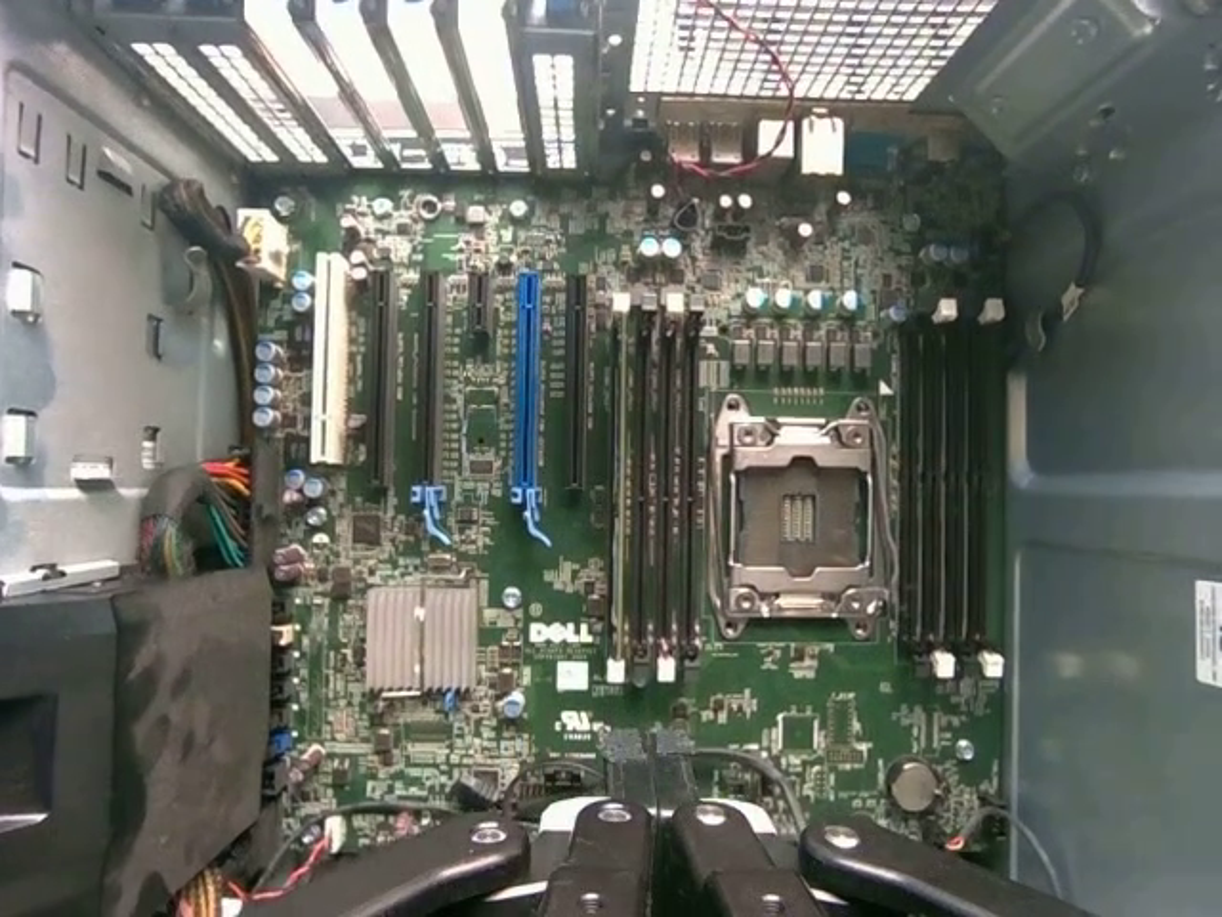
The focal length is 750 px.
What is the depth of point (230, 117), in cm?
27.2
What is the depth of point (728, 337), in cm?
32.5
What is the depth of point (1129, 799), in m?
0.251
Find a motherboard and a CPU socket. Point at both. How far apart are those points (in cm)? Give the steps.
Motherboard: pixel (642, 447), depth ≈ 32.0 cm
CPU socket: pixel (791, 482), depth ≈ 32.0 cm
Offset in the image plane ≈ 6.5 cm
Depth offset = 32.0 - 32.0 = 0.0 cm
Total distance = √(offset in the image plane² + depth offset²) = √(6.5² + 0.0²) = 6.5 cm
